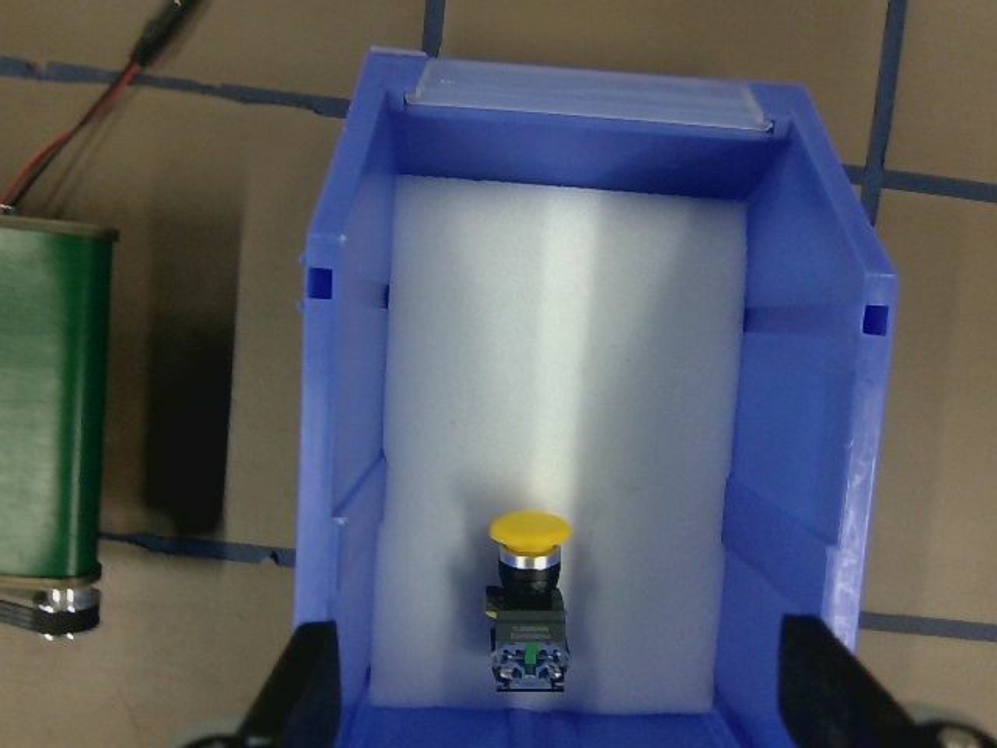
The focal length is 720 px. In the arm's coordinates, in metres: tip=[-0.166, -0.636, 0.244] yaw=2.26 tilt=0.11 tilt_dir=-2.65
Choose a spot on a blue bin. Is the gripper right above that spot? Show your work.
Blue bin: pixel (430, 117)
Spot straight below the gripper: (518, 488)
Error right in the image ~ -0.037 m
Error up in the image ~ 0.168 m
Image right, in the arm's axes = (cos(yaw), sin(yaw)) = (cos(2.26), sin(2.26)) = (-0.636, 0.772)
Image up, in the arm's axes = (-sin(yaw), cos(yaw)) = (-0.772, -0.636)
Move = error right * image right + error up * image up = -0.037 * (-0.636, 0.772) + 0.168 * (-0.772, -0.636) = (-0.106, -0.135) m
Goal = tip + move = (-0.166, -0.636) + (-0.106, -0.135) = (-0.272, -0.771) m
Distance to move = sqrt((-0.106)**2 + (-0.135)**2) = 0.172 m
Lined up (within 0.02 m)? 0.172 >= 0.02, so no
